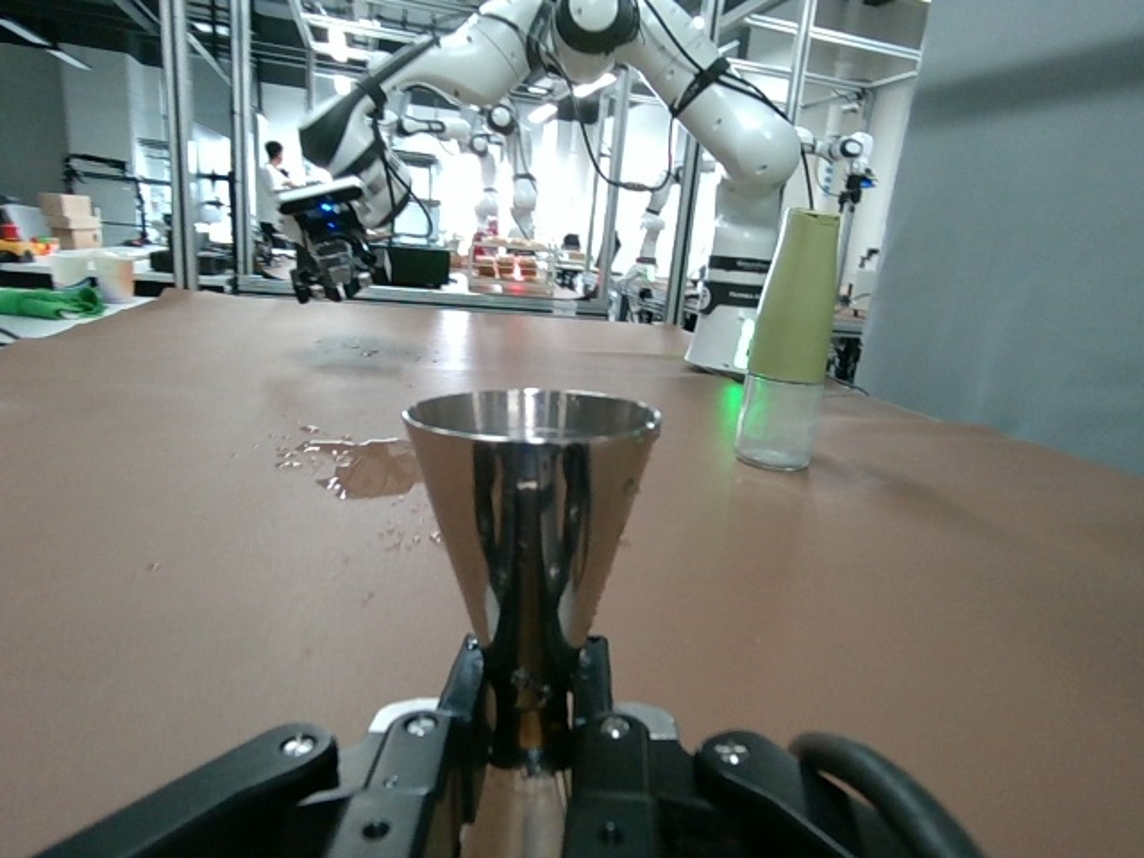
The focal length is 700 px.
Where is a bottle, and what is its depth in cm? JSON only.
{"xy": [783, 379], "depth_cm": 62.6}
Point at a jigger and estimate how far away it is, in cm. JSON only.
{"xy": [529, 469], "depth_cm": 10.7}
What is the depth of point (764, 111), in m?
1.002
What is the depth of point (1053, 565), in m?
0.478
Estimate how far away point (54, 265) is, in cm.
133.9
